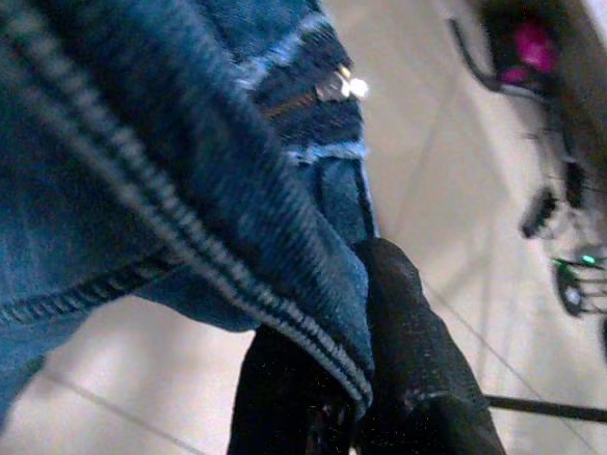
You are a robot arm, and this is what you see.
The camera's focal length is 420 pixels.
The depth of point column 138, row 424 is 61.8 centimetres.
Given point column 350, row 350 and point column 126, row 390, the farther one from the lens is point column 126, row 390.
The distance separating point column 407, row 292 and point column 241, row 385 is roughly 3.0 centimetres.
